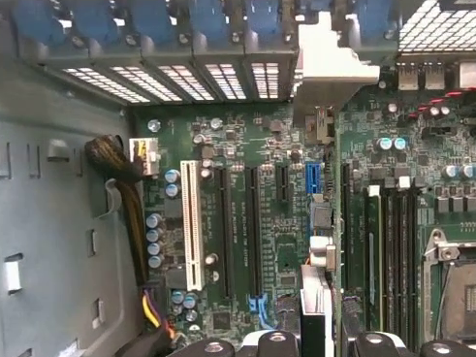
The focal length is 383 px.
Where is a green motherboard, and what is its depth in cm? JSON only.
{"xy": [268, 154], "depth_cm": 26.2}
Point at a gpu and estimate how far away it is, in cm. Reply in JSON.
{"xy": [318, 330], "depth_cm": 12.9}
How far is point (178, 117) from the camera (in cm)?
25.7
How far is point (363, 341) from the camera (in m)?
0.11
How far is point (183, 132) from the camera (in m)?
0.26
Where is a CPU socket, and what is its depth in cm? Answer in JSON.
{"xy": [472, 295], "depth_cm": 27.4}
